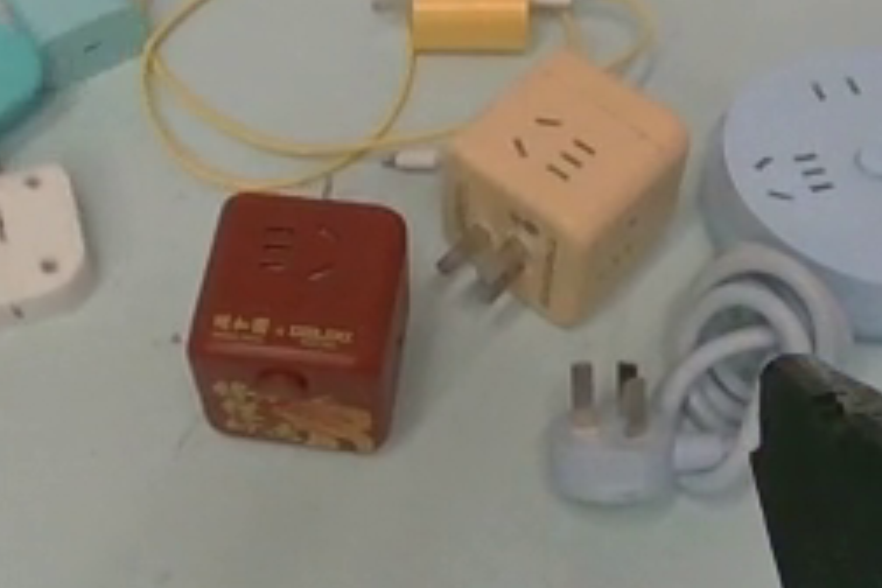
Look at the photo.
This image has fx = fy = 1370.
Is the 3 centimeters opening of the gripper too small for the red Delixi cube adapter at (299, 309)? Yes.
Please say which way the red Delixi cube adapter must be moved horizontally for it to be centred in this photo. Right.
